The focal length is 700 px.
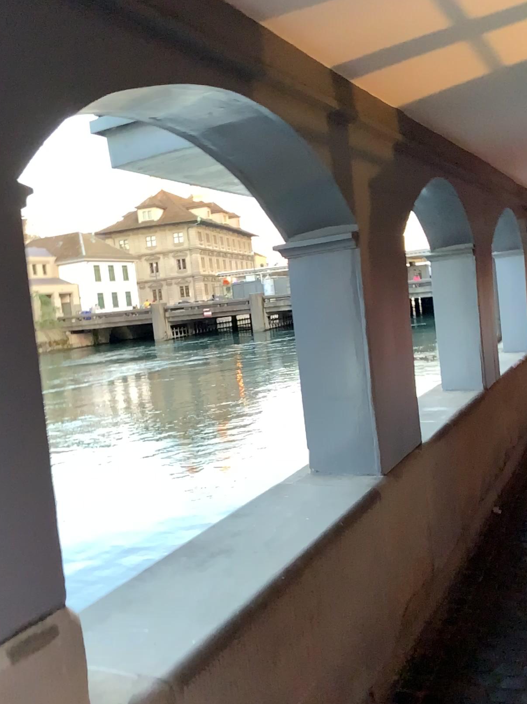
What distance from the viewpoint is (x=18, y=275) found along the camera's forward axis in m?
1.19

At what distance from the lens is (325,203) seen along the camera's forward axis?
103 inches

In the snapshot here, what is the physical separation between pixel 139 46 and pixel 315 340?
145cm

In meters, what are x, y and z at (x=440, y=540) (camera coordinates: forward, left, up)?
(3.24, -0.82, -0.87)

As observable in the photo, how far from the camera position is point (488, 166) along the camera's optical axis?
4.42 metres

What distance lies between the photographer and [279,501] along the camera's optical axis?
95.2 inches

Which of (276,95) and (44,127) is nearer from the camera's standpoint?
(44,127)

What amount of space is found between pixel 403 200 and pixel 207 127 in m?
1.18

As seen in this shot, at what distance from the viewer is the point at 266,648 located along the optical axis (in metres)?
1.74

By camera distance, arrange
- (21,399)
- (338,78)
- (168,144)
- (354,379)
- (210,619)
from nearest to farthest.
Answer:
(21,399) < (210,619) < (338,78) < (354,379) < (168,144)

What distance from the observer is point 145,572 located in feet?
6.15

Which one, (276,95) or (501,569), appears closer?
(276,95)

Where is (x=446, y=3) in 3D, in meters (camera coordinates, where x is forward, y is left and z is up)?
(1.94, -0.52, 0.99)

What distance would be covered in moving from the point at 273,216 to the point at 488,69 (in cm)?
97

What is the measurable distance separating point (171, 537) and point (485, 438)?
270 centimetres

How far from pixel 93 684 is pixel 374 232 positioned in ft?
6.49

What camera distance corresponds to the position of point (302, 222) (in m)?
2.65

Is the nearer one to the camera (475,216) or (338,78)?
(338,78)

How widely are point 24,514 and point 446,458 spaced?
2601 mm

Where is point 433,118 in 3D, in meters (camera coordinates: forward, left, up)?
(3.18, -0.79, 1.08)

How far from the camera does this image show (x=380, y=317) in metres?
2.77

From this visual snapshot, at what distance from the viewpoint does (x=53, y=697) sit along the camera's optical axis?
1208mm

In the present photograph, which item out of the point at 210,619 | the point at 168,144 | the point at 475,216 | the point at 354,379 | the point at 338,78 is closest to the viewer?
the point at 210,619
